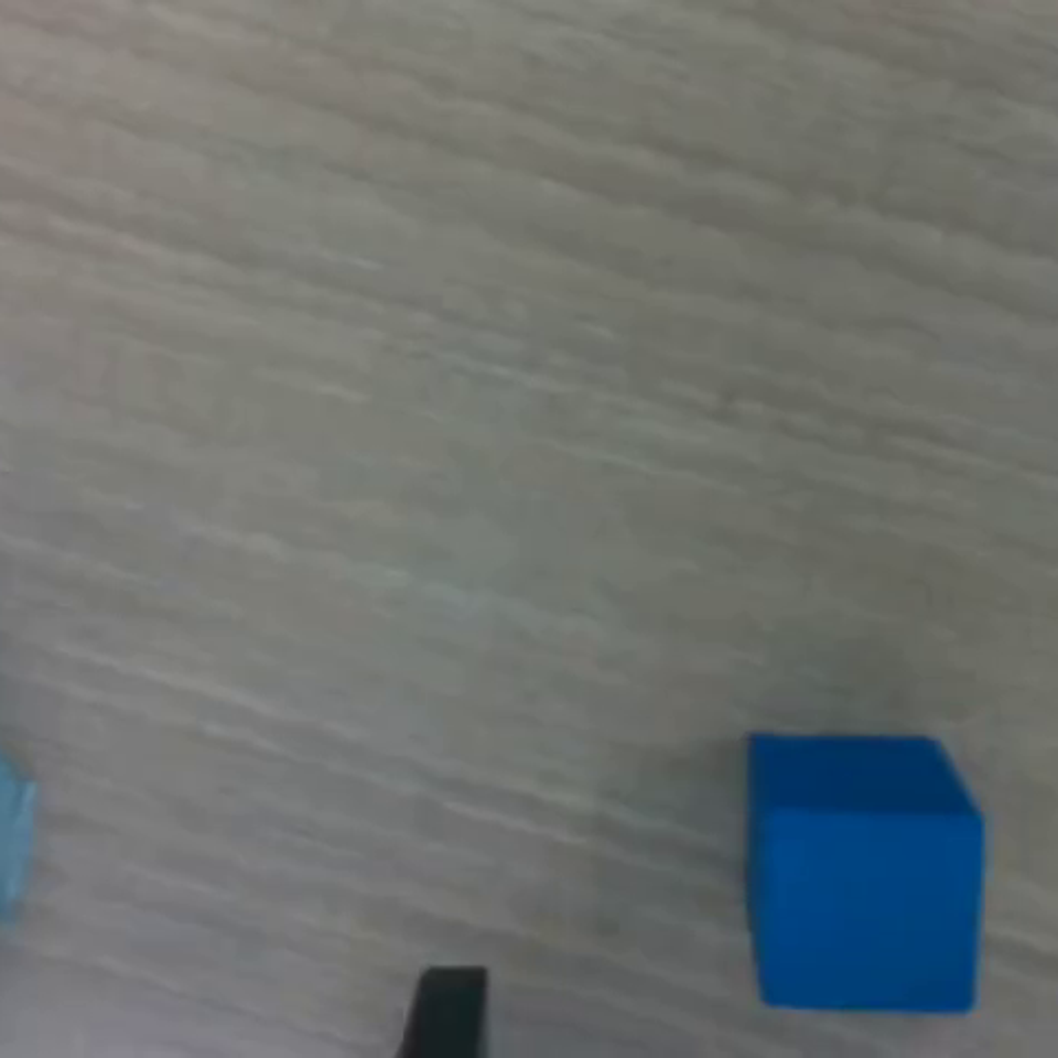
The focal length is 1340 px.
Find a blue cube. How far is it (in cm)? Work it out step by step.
Location: (865, 825)
Opposite edges: (863, 1008), (868, 736)
Size in pixels = √((868 − 863)² + (1008 − 736)²) = 272 px
Actual size ≈ 3.4 cm
Distance = focal length × actual size ÷ size in pixels = 1340 × 3.4 ÷ 272 = 16.8 cm
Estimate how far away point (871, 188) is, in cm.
16.5
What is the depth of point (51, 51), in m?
0.16
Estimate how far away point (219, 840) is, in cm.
18.6
